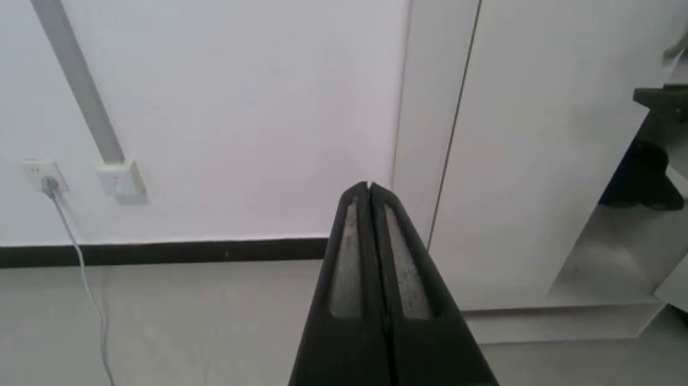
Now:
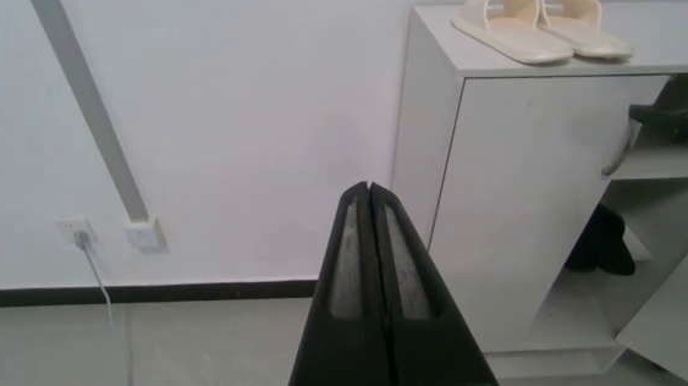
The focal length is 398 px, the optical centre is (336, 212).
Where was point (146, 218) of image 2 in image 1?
[121, 159]
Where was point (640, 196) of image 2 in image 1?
[684, 126]
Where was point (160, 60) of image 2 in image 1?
out of view
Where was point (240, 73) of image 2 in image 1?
out of view
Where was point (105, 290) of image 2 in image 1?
[79, 248]
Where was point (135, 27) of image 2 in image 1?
out of view
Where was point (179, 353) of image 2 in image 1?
[160, 318]
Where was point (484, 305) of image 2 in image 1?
[508, 246]
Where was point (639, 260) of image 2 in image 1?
[687, 197]
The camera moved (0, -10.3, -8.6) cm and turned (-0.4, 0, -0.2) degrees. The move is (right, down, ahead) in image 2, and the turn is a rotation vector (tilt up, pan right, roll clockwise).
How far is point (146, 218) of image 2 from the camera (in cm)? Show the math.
Match in image 1: (121, 159)
Lens distortion: small
With the camera's turn undone = (121, 159) rotated by (0.4, 0, 0.2) degrees = (121, 155)
Shift in y = 155 - 218 = -63 px
Pixels from centre = 155 - 212 = -57 px
Depth = (focal length * move down - pixels from centre * move ahead) / shift = (398 * (-10.3) - (-57) * (-8.6)) / (-63) = (-4099.4 - 490.2) / (-63) = -4589.6 / (-63) = 72.9 cm
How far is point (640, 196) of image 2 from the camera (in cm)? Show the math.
Match in image 1: (684, 126)
Lens distortion: small
With the camera's turn undone = (684, 126) rotated by (0.4, 0, 0.2) degrees = (685, 124)
Shift in y = 124 - 196 = -72 px
Pixels from centre = 124 - 212 = -88 px
Depth = (focal length * move down - pixels from centre * move ahead) / shift = (398 * (-10.3) - (-88) * (-8.6)) / (-72) = (-4099.4 - 756.8) / (-72) = -4856.2 / (-72) = 67.4 cm
